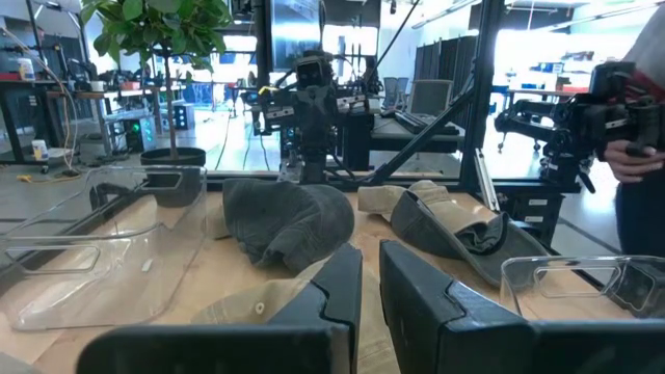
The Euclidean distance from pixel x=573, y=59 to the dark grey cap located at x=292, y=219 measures 4.920 m.
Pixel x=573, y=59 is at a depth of 4.040 m.
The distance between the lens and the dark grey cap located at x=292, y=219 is 0.451 m.
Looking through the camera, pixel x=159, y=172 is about 0.564 m away.
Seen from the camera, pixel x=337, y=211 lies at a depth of 0.462 m.
